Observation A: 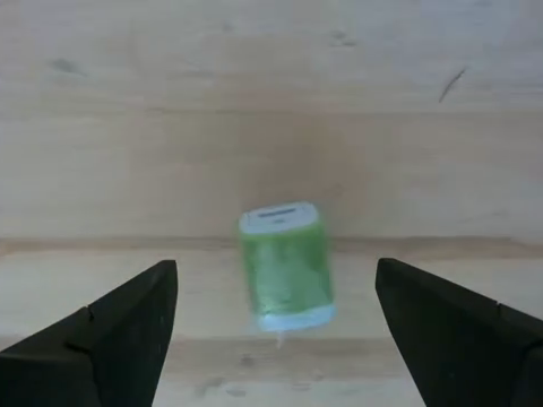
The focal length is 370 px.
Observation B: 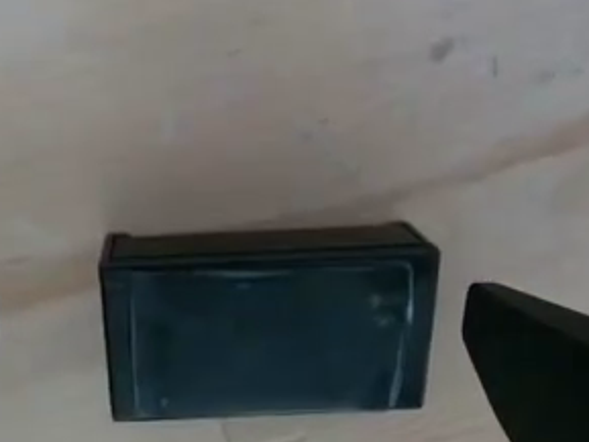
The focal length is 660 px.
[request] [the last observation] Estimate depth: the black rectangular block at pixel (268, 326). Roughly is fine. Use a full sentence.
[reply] The image puts the black rectangular block at pixel (268, 326) at a depth of 13cm.
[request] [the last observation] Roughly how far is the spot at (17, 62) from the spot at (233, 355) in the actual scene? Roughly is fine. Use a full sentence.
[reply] The Euclidean distance from the spot at (17, 62) to the spot at (233, 355) measures 7cm.
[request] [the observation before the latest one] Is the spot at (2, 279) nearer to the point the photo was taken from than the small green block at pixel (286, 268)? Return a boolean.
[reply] false
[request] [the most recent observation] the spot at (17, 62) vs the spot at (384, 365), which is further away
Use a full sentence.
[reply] When the spot at (17, 62) and the spot at (384, 365) are compared by camera distance, the farther is the spot at (384, 365).
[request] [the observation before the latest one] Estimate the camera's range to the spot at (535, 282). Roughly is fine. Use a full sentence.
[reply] The camera sees the spot at (535, 282) at a depth of 16cm.
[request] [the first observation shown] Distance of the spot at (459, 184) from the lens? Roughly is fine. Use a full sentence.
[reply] From where the picture was taken, the spot at (459, 184) is about 15cm away.
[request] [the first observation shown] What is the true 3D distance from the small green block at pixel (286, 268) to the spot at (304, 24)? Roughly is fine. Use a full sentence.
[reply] Measured in 3D, the distance from the small green block at pixel (286, 268) to the spot at (304, 24) is 8cm.
